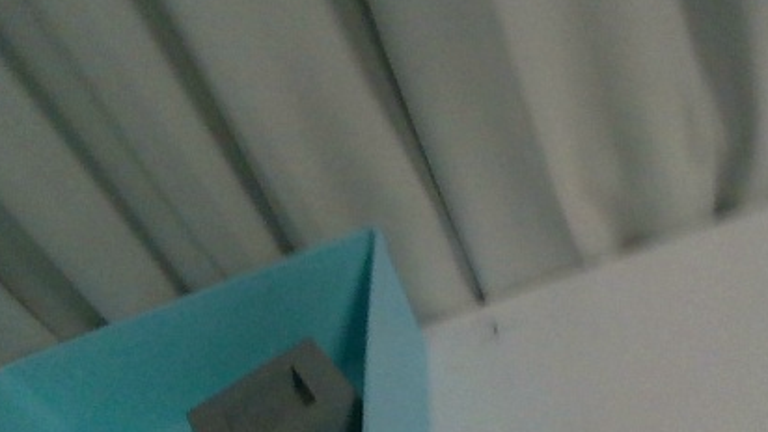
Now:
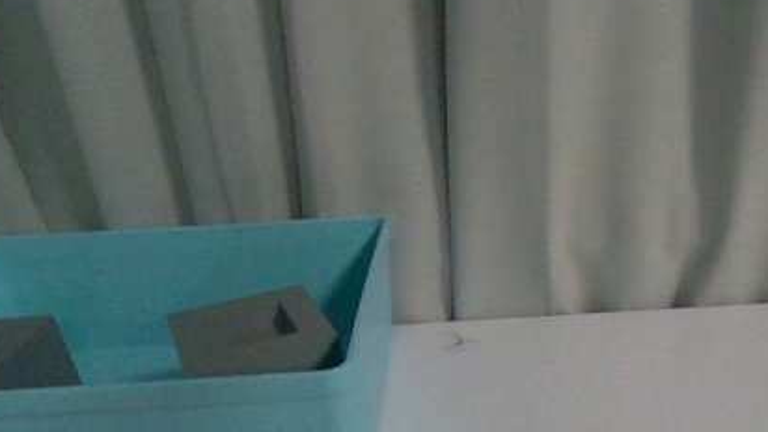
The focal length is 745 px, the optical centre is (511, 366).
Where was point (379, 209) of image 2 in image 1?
[366, 216]
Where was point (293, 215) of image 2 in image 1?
[278, 244]
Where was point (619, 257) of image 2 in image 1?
[641, 182]
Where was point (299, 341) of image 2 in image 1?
[319, 413]
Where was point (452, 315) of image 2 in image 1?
[479, 294]
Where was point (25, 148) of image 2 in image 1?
[1, 268]
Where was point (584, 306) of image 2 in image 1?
[616, 241]
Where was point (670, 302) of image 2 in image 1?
[711, 208]
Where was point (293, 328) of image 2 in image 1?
[311, 396]
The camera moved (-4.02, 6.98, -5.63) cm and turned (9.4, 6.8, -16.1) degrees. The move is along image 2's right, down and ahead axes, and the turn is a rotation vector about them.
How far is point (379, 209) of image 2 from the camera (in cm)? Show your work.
In image 1: (366, 216)
Lens distortion: small
Corrected for the turn = (366, 216) rotated by (-9.4, -6.8, 16.1) degrees = (308, 290)
Disparity in y = 290 − 209 = 81 px
Pixels from centre = 290 − 366 = -76 px
Depth = (focal length × move down − pixels from centre × move ahead) ÷ disparity = (745 × 6.98 − (-76) × (-5.63)) ÷ 81 = (5200.1 − 427.88) ÷ 81 = 4772.22 ÷ 81 = 58.9 cm
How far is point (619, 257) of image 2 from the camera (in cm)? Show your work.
In image 1: (641, 182)
Lens distortion: small
Corrected for the turn = (641, 182) rotated by (-9.4, -6.8, 16.1) degrees = (578, 337)
Disparity in y = 337 − 257 = 80 px
Pixels from centre = 337 − 366 = -29 px
Depth = (focal length × move down − pixels from centre × move ahead) ÷ disparity = (745 × 6.98 − (-29) × (-5.63)) ÷ 80 = (5200.1 − 163.27) ÷ 80 = 5036.83 ÷ 80 = 63.0 cm
